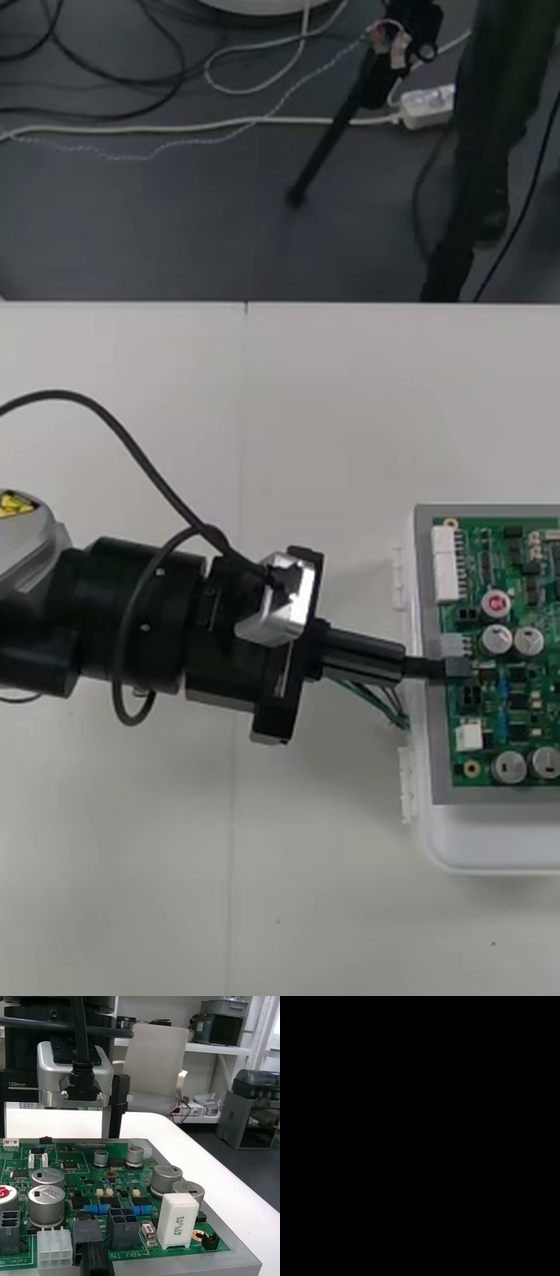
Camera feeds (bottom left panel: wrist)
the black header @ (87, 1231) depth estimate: 13 cm.
